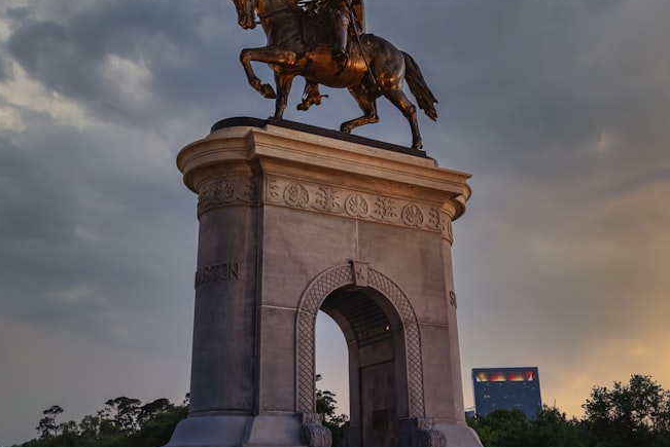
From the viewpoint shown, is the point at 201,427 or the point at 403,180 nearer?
the point at 201,427

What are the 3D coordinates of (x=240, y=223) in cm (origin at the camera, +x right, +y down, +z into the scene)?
(-212, -1, 1664)

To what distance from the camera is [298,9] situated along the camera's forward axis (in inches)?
751

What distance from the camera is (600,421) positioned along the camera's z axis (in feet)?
195

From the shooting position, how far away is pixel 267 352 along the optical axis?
51.8 feet

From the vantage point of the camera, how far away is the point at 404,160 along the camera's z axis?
18.6m

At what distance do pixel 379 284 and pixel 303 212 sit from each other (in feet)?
8.11

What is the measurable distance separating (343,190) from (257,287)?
3252 mm

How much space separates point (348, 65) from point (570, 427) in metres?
44.2

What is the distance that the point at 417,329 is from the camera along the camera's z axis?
17784mm

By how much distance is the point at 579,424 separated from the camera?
5856 cm

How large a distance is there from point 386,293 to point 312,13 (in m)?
7.49

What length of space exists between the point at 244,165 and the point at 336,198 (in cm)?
232

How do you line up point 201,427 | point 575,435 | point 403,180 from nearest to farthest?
point 201,427
point 403,180
point 575,435

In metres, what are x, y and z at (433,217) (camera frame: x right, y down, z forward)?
(2.49, -0.17, 18.98)

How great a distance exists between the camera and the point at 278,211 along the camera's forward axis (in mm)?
16825

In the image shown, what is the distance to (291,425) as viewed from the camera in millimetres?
15382

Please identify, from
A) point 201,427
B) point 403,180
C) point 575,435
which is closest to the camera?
point 201,427

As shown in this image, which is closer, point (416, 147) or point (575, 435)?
point (416, 147)

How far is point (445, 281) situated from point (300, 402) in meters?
4.96

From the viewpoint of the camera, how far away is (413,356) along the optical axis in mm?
17468

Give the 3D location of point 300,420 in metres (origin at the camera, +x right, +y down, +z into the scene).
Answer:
(-0.73, 4.05, 15.60)
